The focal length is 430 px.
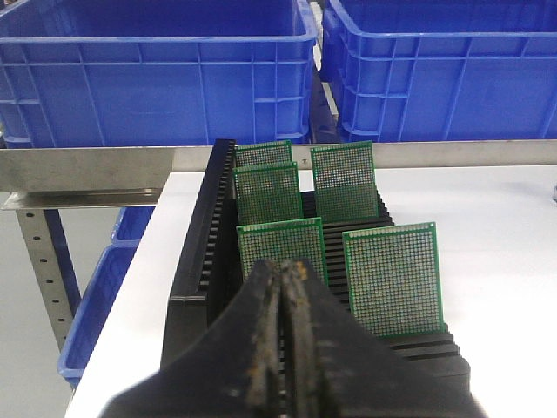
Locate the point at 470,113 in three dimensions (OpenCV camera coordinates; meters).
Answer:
(0.259, -0.103, 0.582)

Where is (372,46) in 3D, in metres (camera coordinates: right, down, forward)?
(0.113, -0.173, 0.519)

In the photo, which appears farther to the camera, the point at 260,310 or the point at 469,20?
the point at 469,20

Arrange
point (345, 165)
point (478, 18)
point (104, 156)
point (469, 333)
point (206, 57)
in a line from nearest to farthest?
point (469, 333) < point (345, 165) < point (206, 57) < point (104, 156) < point (478, 18)

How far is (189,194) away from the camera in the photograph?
53.3 cm

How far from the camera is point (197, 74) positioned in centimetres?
52.8

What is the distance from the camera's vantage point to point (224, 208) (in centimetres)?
33.2

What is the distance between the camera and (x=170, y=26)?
2.577 ft

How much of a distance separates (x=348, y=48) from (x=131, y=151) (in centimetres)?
31.6

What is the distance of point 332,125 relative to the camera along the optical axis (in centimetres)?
63.0

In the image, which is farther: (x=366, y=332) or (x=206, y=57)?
(x=206, y=57)

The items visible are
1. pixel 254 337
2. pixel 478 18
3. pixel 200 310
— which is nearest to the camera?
pixel 254 337

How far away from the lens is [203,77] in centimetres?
53.2

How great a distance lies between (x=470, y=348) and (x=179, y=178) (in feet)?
1.303

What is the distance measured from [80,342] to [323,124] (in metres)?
0.617

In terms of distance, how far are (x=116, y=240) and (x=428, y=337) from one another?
0.852 meters

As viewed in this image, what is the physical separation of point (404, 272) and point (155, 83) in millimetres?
392

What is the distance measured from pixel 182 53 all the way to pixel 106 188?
0.744 feet

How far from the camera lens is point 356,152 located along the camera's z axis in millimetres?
412

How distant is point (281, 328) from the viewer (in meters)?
0.118

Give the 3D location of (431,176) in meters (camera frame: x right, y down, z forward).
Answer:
(0.206, -0.018, 0.580)

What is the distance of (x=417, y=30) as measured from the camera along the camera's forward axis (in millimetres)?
809

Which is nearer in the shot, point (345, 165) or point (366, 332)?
point (366, 332)
